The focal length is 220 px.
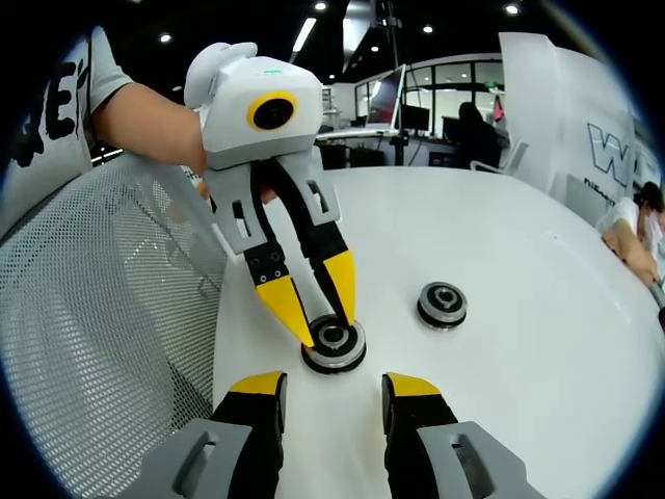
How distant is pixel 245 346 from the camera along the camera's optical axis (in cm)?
15.1

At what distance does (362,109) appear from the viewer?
409.3 centimetres

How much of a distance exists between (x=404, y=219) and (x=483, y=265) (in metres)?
0.14

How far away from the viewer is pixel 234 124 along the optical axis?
0.283 feet

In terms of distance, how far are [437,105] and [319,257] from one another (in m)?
4.38

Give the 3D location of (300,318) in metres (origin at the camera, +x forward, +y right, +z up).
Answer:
(0.125, -0.020, -0.031)

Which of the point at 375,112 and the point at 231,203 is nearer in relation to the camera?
the point at 231,203

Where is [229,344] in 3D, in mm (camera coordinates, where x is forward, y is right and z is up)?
(152, -83, -63)

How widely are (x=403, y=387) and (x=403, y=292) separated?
115mm

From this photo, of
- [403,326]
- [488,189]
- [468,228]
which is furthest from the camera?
[488,189]

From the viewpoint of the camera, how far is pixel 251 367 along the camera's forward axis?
137 mm

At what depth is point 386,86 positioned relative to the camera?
23.11 inches

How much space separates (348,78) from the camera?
3.59m

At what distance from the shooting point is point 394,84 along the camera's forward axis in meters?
0.52

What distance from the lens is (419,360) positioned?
138mm

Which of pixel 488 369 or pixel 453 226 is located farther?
pixel 453 226

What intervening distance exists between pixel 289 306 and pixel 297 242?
15.5 centimetres

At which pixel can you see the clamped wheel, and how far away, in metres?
(334, 342), 0.132 metres
